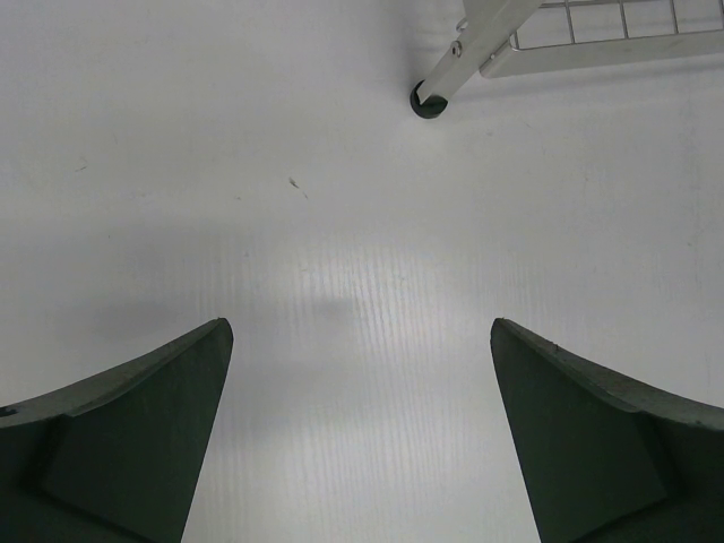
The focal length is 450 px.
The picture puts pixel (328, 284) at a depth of 10.5in.
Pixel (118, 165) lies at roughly 9.6in from the camera.
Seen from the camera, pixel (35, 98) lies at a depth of 9.3in.
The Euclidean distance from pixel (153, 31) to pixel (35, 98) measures 2.9in.
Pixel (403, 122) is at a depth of 11.0in.
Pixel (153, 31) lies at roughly 9.8in from the camera.
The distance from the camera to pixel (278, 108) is 10.4in.
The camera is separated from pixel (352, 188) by 10.7in.
